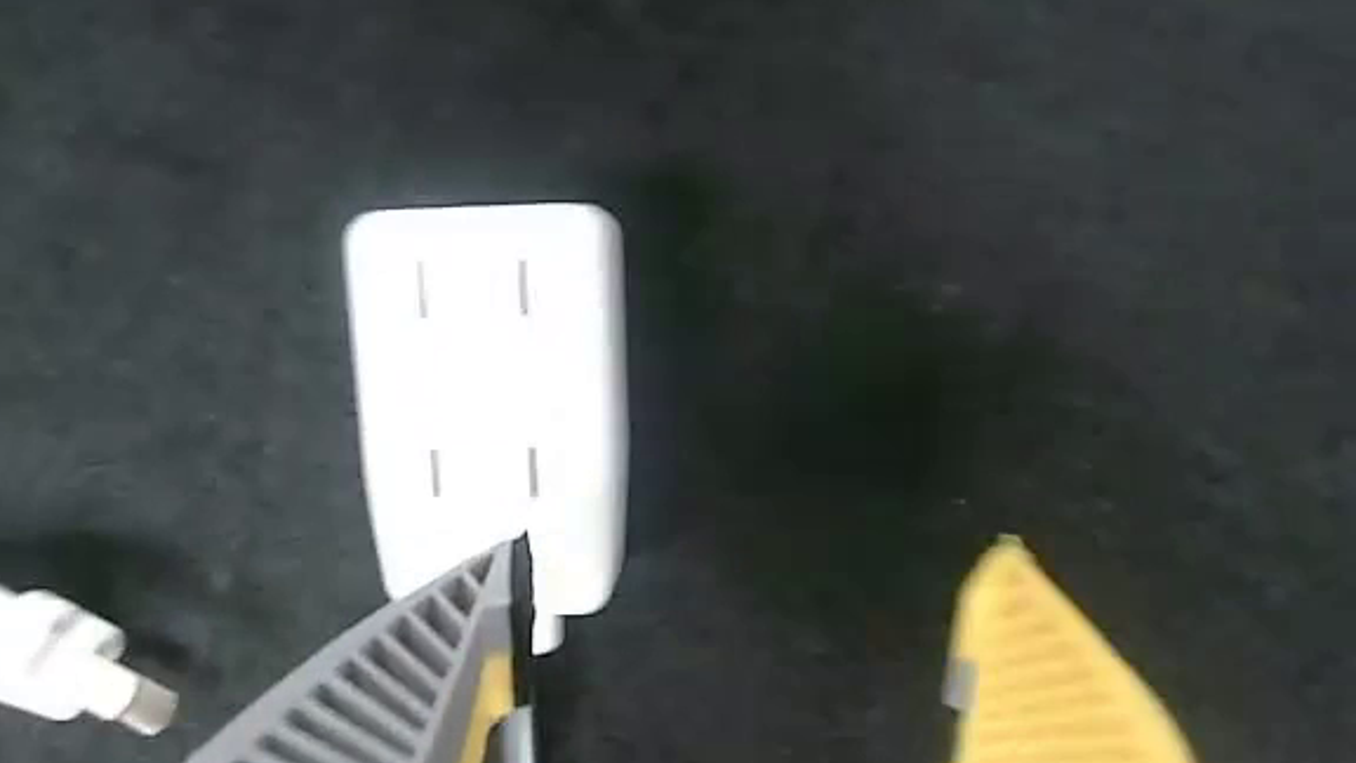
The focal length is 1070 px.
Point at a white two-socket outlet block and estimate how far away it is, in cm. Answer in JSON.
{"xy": [486, 304], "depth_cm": 13.0}
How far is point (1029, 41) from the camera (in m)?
0.134
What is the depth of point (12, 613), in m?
0.146
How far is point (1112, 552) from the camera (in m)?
0.141
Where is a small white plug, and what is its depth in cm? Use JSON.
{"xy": [34, 651], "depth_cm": 14.5}
